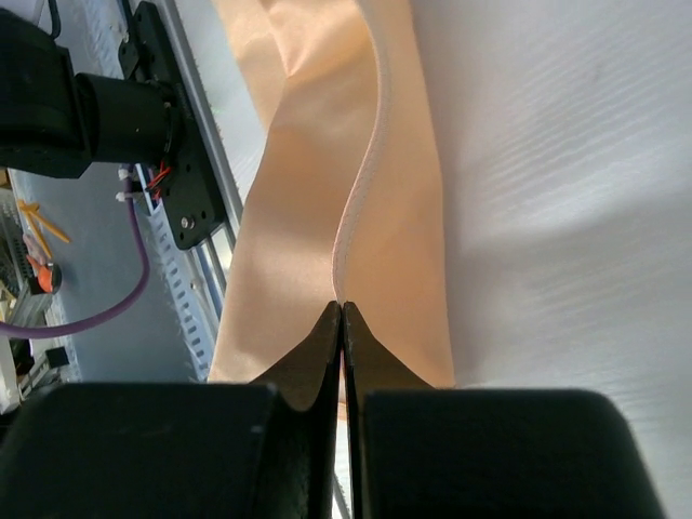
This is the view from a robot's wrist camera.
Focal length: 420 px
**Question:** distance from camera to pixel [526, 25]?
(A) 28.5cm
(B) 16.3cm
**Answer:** B

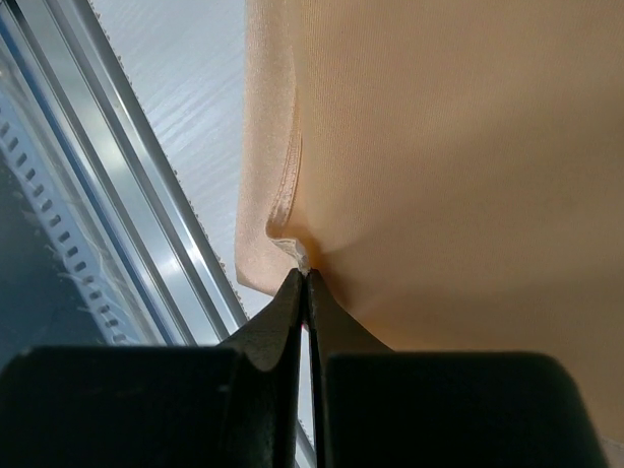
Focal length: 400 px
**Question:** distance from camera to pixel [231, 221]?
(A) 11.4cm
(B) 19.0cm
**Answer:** B

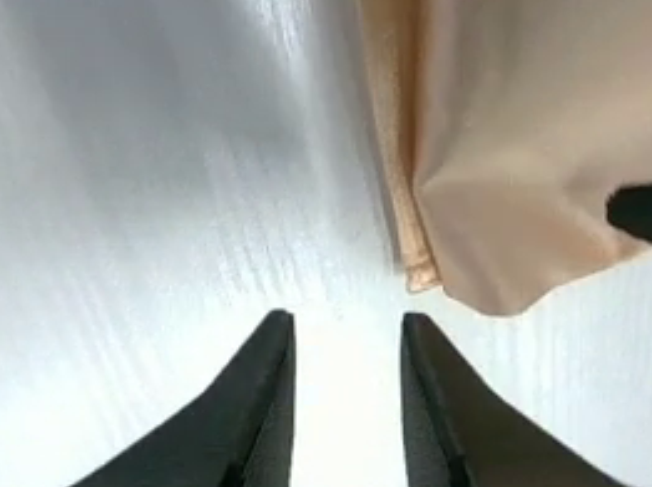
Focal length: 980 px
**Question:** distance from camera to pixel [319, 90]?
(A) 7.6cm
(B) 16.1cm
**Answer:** B

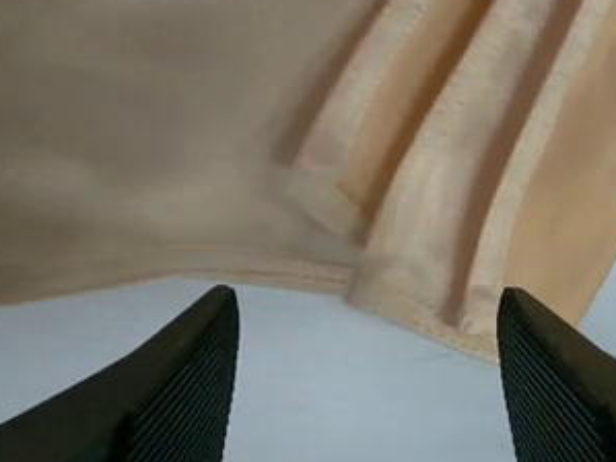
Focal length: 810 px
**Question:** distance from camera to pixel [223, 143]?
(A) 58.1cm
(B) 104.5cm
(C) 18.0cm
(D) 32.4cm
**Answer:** C

